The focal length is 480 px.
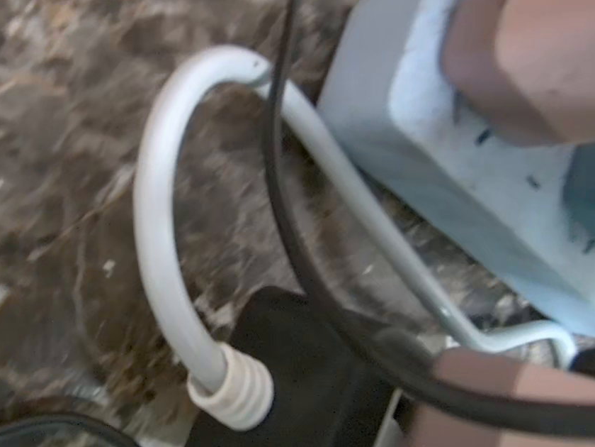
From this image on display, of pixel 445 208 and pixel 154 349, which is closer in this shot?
pixel 154 349

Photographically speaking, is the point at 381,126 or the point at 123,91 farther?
the point at 381,126

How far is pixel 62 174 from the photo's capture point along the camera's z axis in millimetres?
95

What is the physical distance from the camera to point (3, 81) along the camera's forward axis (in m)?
0.09

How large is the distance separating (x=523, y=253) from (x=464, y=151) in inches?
1.85

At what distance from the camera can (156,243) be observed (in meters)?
0.08

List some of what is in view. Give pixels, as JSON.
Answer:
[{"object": "thick white cord", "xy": [159, 206]}]

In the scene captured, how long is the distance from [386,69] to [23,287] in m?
0.10

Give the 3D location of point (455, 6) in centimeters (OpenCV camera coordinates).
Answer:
(3.5, -4.9, 13.6)

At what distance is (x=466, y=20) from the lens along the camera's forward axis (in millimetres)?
132

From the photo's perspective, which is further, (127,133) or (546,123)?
(546,123)

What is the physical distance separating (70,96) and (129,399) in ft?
0.23

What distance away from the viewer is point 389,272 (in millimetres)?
171

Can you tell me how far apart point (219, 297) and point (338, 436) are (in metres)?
0.05

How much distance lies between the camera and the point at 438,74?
13.4cm

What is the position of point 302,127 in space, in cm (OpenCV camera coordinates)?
(0.0, -2.4, 13.4)

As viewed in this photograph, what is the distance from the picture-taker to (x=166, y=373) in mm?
115

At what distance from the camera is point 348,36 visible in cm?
14.3
